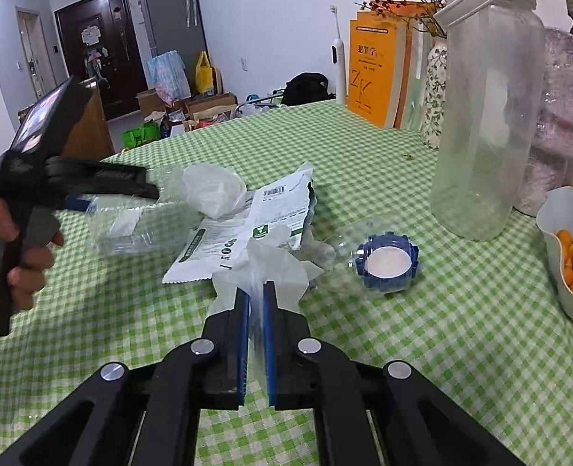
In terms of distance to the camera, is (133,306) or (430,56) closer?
(133,306)

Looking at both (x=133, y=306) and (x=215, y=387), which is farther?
(x=133, y=306)

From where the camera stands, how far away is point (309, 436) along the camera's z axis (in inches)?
6.00

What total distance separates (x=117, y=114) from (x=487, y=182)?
4.779m

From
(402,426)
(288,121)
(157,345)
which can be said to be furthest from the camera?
(288,121)

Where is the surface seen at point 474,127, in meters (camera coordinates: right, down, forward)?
(0.176, -0.092, 0.213)

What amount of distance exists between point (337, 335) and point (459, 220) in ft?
0.594

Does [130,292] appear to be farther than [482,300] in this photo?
Yes

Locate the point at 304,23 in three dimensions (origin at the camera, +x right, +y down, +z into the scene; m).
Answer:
(0.084, -0.746, 0.842)

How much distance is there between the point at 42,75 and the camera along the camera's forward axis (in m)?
2.257

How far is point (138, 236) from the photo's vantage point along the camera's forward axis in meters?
0.274

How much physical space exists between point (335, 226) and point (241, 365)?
0.242 m

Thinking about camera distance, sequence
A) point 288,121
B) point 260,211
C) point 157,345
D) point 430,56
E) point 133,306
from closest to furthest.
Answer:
1. point 157,345
2. point 133,306
3. point 260,211
4. point 430,56
5. point 288,121

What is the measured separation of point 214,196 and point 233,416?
0.217 metres

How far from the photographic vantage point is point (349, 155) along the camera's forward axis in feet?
1.403

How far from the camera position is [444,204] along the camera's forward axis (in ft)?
0.927

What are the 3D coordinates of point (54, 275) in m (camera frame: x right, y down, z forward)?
(-0.279, 0.058, 0.267)

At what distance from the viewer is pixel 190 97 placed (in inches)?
91.32

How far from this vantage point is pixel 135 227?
0.892 feet

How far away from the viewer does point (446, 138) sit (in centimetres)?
25.3

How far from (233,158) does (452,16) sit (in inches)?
14.74

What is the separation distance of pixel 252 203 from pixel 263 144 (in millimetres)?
218

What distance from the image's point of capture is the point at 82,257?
0.291 m
